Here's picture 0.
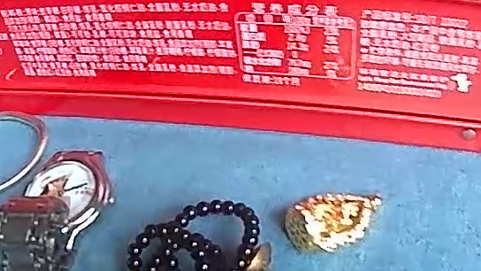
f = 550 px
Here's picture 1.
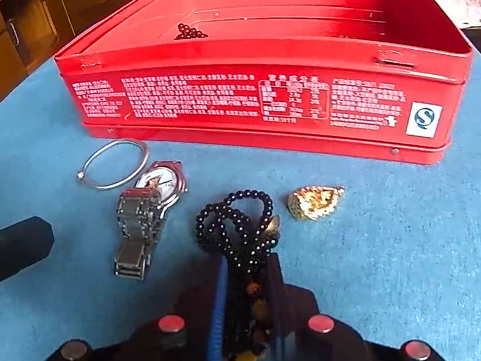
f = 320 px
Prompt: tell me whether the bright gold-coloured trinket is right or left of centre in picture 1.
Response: right

